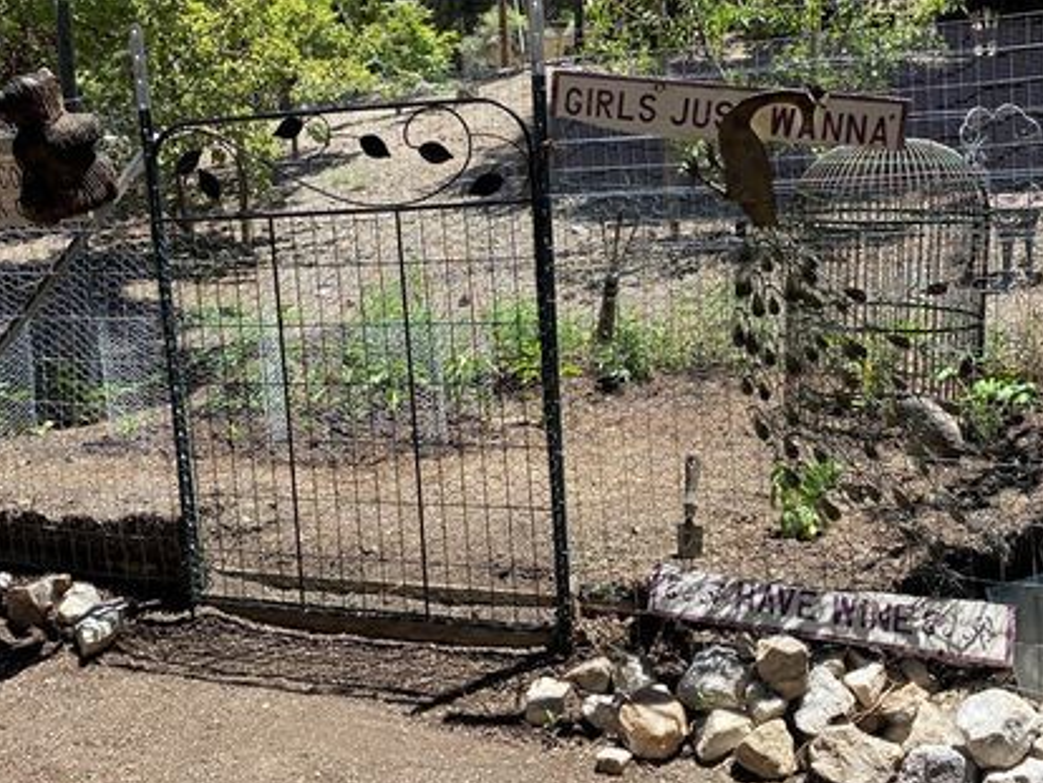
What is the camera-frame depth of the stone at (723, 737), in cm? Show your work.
Edges: (738, 713), (700, 764)
Actual span parallel to the image plane ≈ 16.6 cm
Span in the image = √((738 − 700)² + (764 − 713)²) = 64 px
Focal length ≈ 1240 px
Distance from the camera = focal length × actual span ÷ span in the image = 1240 × 16.6 ÷ 64 = 321.6 cm
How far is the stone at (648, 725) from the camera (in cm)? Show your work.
Edges: (653, 687), (653, 764)
Actual span parallel to the image plane ≈ 20.2 cm
Span in the image = 764 − 687 = 77 px
Distance from the camera = focal length × actual span ÷ span in the image = 1240 × 20.2 ÷ 77 = 325.3 cm
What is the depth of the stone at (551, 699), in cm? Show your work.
Edges: (523, 702), (573, 702)
Actual span parallel to the image plane ≈ 14.0 cm
Span in the image = 573 − 523 = 50 px
Distance from the camera = focal length × actual span ÷ span in the image = 1240 × 14.0 ÷ 50 = 347.2 cm
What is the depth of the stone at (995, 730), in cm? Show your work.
Edges: (992, 688), (992, 771)
Actual span parallel to the image plane ≈ 19.5 cm
Span in the image = 771 − 688 = 83 px
Distance from the camera = focal length × actual span ÷ span in the image = 1240 × 19.5 ÷ 83 = 291.3 cm
